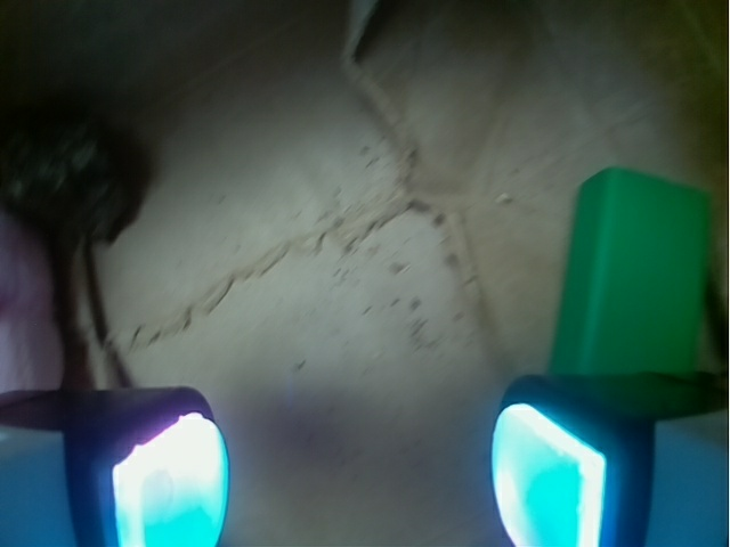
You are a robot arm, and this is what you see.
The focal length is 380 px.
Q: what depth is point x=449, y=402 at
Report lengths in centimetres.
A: 10.5 centimetres
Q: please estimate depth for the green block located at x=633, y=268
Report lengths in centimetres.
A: 9.0 centimetres
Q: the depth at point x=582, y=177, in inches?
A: 4.3 inches
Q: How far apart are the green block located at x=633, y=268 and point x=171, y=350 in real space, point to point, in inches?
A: 5.2 inches
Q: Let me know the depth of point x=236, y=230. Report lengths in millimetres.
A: 119 millimetres
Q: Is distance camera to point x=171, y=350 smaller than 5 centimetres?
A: No
